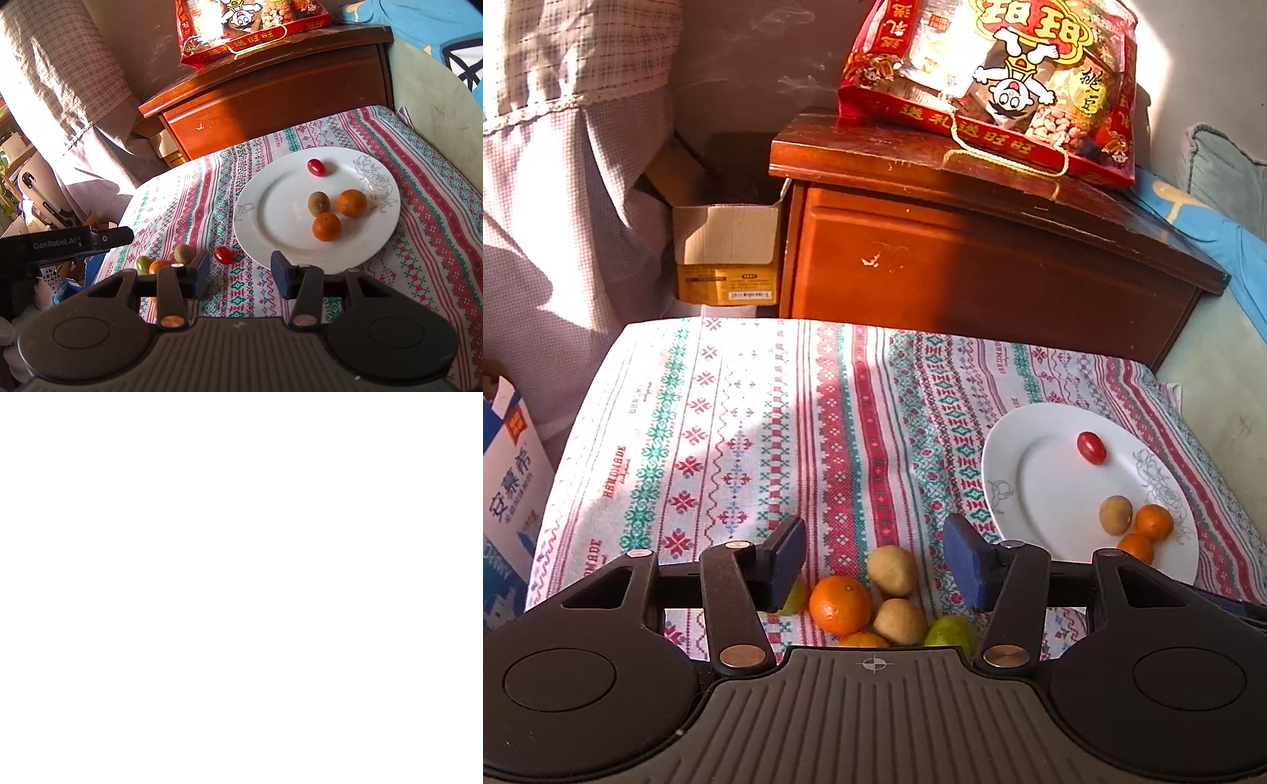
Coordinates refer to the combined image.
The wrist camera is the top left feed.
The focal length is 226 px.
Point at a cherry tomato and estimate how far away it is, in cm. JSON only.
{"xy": [317, 167], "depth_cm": 28.2}
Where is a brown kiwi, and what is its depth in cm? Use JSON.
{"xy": [319, 204], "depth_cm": 23.2}
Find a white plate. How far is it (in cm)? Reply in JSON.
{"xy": [272, 211], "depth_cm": 28.1}
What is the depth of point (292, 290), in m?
0.09
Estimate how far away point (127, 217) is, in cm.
43.2
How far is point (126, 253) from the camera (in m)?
0.34
